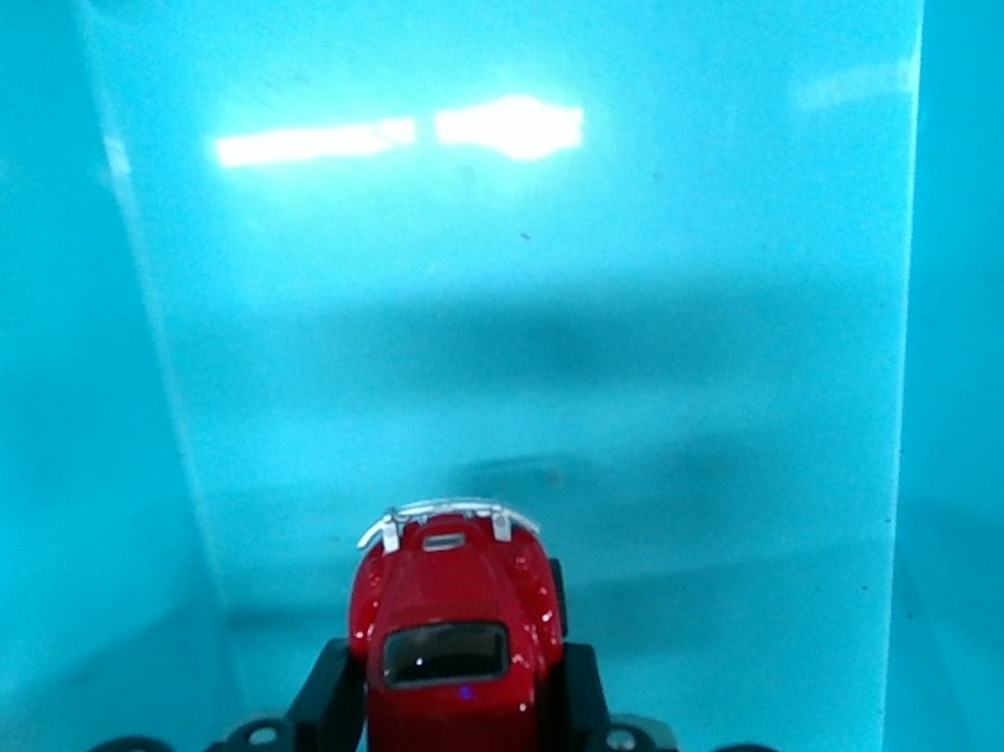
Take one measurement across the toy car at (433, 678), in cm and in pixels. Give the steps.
Physical span: about 3.4 cm
Endpoints: (367, 678), (547, 678)
Span in the image = 547 - 367 = 180 px
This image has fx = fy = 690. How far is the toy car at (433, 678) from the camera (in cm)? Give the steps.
Depth = focal length * physical span / span in the image = 690 * 3.4 / 180 = 13.0 cm
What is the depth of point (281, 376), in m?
0.20
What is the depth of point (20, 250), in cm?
15.3
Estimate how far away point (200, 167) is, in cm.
18.8
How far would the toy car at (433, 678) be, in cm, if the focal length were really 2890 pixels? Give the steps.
Depth = focal length * physical span / span in the image = 2890 * 3.4 / 180 = 54.6 cm
